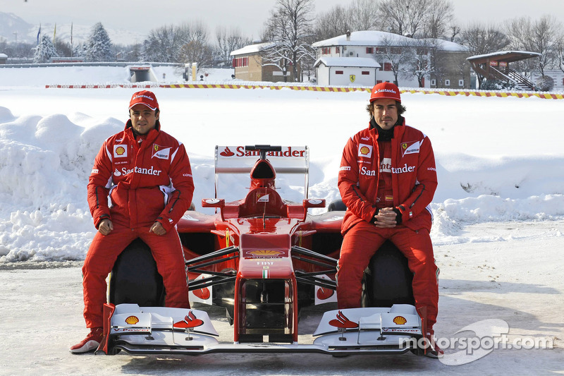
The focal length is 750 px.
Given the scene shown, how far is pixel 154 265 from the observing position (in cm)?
599

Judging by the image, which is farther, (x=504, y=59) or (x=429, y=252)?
(x=504, y=59)

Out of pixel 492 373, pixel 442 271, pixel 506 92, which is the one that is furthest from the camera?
pixel 506 92

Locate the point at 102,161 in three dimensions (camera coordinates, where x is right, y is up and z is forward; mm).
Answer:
(-1480, 215, 6152)

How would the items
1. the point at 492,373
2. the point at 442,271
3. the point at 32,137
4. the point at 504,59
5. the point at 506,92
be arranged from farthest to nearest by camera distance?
the point at 504,59 > the point at 506,92 > the point at 32,137 > the point at 442,271 > the point at 492,373

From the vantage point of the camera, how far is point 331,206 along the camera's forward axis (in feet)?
29.2

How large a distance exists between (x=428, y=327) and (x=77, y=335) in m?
2.97

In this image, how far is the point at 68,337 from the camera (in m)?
6.34

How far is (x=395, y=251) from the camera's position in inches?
239

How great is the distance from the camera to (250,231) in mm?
6484

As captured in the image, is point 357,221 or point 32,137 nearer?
point 357,221

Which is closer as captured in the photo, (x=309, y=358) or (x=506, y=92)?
(x=309, y=358)

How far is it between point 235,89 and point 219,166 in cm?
3206

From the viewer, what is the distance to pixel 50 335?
21.0 feet

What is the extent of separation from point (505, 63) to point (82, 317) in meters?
66.8

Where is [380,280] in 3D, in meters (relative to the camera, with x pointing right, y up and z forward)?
(0.78, -0.73, 5.90)

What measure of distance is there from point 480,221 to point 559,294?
4097mm

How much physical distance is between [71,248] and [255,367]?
5.12 m

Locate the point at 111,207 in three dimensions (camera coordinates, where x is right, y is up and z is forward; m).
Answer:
(-1.40, -0.16, 6.15)

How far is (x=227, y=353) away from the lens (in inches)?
219

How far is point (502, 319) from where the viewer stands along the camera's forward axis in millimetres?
7016

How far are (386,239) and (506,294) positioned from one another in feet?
8.34

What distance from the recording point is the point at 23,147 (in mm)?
11688
